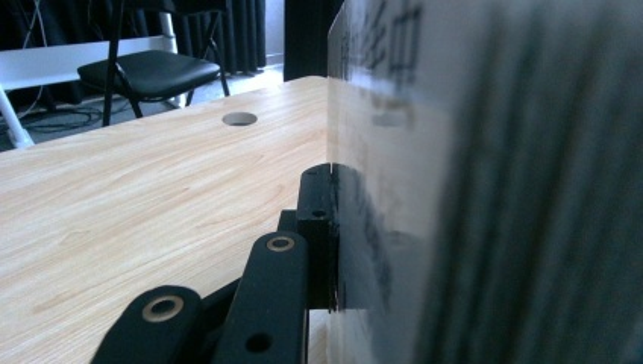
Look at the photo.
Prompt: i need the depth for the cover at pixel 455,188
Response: Approximately 3.7 cm

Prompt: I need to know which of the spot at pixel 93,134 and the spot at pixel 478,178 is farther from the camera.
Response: The spot at pixel 93,134

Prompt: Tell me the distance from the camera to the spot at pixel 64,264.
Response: Approximately 24.5 cm

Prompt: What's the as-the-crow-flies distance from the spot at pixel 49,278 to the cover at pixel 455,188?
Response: Approximately 29.6 cm

